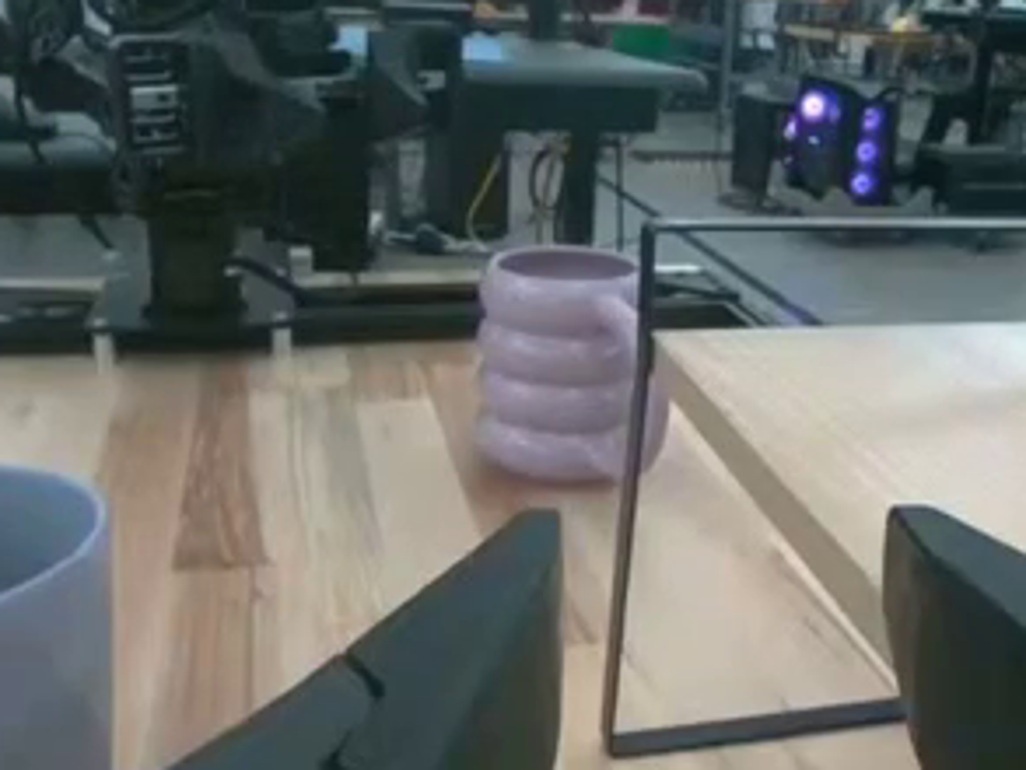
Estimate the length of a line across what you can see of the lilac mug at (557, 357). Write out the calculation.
Actual size ≈ 12.3 cm
Endpoints: (554, 481), (560, 246)
Size in the image = √((560 - 554)² + (481 - 246)²) = 235 px
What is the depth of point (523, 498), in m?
0.558
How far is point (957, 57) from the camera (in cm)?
482.4
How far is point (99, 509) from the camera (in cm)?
31.8
